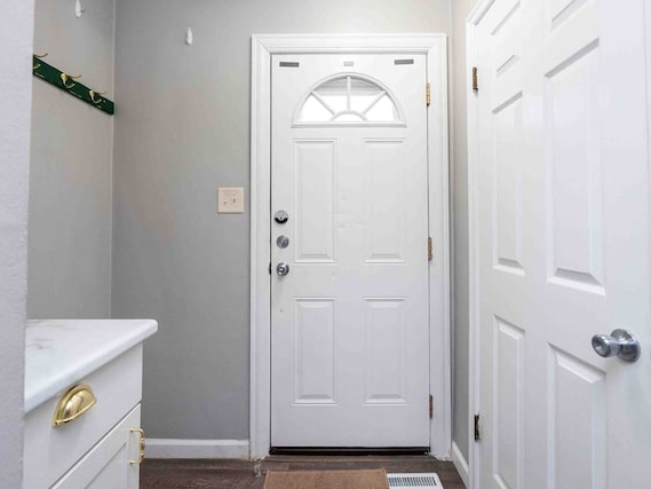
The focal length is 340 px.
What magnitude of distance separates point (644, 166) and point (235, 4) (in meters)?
1.92

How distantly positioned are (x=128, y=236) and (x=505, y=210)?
1.77 m

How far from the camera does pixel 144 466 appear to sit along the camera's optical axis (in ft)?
5.63

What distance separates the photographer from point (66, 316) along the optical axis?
156cm

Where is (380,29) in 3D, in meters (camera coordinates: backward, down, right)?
(-1.75, -1.10, 0.28)

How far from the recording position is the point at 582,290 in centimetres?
79

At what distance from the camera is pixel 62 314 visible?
1.54 metres

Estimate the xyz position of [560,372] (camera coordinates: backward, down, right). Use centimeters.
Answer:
(-89, 34, 62)

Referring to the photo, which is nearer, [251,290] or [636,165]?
[636,165]

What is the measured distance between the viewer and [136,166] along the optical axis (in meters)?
1.83

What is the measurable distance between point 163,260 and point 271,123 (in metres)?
0.90

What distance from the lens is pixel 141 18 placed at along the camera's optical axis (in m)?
1.82

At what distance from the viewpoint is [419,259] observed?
1729mm

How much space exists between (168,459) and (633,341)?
1.99 meters

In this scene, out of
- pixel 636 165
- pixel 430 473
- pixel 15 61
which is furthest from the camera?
pixel 430 473

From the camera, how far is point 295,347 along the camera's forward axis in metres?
1.75

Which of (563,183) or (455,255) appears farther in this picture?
(455,255)

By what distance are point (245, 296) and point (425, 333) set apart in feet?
3.06

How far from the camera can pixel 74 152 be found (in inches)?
62.9

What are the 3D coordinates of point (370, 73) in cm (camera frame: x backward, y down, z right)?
(-176, -87, 23)

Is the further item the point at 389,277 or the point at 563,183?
the point at 389,277

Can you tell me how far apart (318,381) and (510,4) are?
174 centimetres

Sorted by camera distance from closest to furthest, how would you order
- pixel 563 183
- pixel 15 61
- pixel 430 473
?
pixel 15 61 < pixel 563 183 < pixel 430 473
